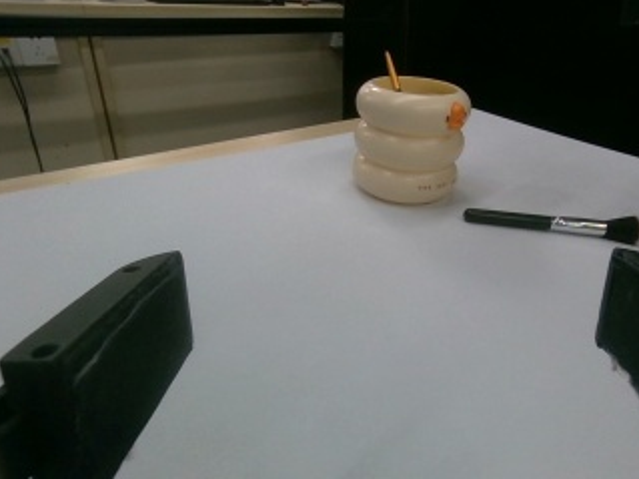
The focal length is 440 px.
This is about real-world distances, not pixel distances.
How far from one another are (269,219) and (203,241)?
5.9 cm

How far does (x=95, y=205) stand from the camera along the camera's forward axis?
379 mm

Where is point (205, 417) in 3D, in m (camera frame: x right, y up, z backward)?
(-0.052, -0.082, -0.203)

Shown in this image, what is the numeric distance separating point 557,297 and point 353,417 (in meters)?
0.173

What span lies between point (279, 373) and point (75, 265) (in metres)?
0.171

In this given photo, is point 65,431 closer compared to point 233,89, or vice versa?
point 65,431

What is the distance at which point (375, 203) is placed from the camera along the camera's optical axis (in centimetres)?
40.0

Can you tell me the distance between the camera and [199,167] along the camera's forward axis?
0.460 m

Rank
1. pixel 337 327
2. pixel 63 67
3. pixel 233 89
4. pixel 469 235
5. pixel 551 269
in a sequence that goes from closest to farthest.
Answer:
pixel 337 327, pixel 551 269, pixel 469 235, pixel 63 67, pixel 233 89

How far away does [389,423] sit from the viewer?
20.0cm

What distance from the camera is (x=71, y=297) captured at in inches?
10.83

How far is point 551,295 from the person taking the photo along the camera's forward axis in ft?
0.936

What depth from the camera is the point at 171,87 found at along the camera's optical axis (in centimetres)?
149.5

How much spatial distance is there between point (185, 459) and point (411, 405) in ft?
0.342

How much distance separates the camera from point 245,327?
25.4 centimetres

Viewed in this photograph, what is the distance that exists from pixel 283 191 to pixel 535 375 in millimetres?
270

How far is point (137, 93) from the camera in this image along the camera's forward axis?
4.722ft

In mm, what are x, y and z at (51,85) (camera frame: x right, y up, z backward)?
(-759, 439, -1285)

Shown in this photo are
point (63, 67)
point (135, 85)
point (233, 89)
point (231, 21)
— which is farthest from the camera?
point (233, 89)

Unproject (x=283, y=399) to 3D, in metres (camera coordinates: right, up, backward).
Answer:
(-0.017, -0.078, -0.212)

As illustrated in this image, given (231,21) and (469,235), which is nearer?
(469,235)

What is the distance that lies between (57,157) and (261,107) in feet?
2.362

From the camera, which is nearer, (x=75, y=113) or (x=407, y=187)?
(x=407, y=187)
